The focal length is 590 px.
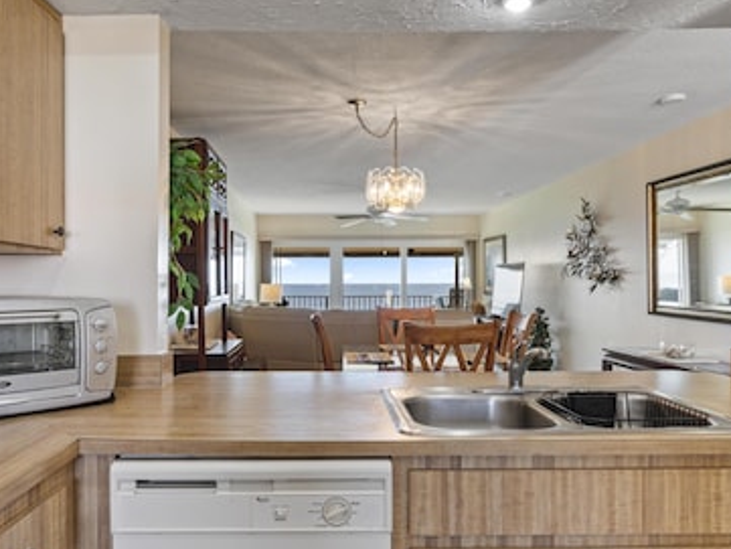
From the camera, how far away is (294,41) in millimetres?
2688

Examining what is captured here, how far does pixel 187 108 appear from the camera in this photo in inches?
143

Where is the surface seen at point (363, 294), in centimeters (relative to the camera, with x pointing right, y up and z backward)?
(-7, -37, -1020)

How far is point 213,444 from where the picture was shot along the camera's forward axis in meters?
1.28

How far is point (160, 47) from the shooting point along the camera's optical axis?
1.87m

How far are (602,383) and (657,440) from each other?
710 millimetres

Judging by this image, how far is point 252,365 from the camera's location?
4.93 meters

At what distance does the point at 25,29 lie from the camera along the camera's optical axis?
1592mm

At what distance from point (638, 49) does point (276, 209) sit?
6486 mm

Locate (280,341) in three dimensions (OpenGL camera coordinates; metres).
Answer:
(-0.71, -0.55, -4.75)

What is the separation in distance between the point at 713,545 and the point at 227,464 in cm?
110

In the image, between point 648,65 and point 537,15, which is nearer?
point 537,15

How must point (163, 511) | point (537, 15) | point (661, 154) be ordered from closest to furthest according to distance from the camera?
point (163, 511)
point (537, 15)
point (661, 154)

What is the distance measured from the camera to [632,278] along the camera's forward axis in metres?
4.77

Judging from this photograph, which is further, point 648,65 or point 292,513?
point 648,65

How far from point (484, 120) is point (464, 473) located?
10.5ft

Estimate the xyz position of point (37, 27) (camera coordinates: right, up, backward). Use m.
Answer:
(-0.96, 0.72, -1.66)

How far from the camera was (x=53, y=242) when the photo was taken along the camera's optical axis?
5.68 ft

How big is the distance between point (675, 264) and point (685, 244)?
168 mm

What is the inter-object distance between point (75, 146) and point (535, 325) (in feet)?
16.6

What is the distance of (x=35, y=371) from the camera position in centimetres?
150

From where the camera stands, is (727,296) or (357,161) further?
(357,161)

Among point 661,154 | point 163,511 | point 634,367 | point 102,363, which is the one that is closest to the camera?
point 163,511
